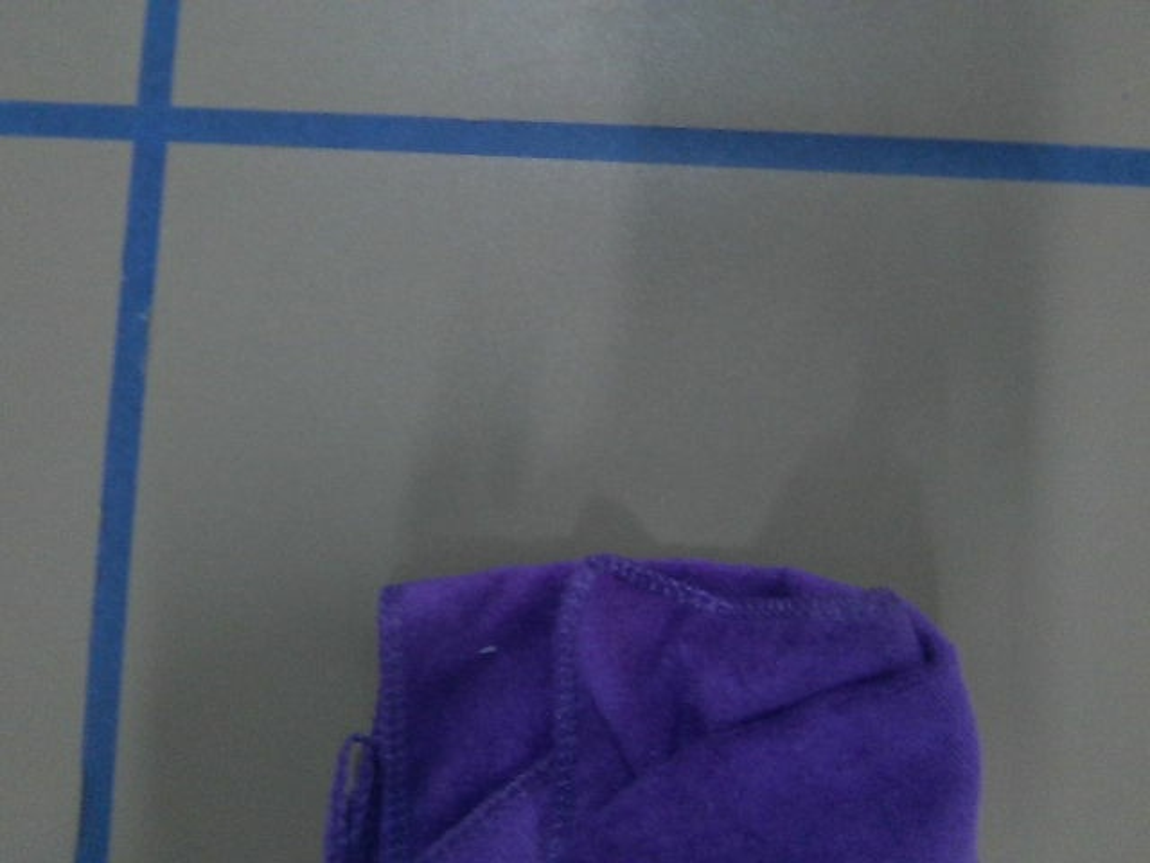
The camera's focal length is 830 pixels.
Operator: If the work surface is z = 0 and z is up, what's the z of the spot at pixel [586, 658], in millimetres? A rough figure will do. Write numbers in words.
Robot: nineteen millimetres
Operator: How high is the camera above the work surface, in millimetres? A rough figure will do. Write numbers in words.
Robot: two hundred twenty-four millimetres
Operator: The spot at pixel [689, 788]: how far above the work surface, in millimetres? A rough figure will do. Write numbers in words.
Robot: twenty-seven millimetres
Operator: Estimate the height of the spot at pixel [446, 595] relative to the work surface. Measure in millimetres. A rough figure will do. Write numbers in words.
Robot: sixteen millimetres
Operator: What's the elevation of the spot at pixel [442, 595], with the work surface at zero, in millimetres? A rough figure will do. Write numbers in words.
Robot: sixteen millimetres
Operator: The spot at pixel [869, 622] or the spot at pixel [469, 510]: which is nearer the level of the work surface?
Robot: the spot at pixel [469, 510]
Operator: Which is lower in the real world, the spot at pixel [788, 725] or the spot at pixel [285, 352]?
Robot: the spot at pixel [285, 352]
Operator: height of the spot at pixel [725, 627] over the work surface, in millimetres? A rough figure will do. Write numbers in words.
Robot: twenty millimetres
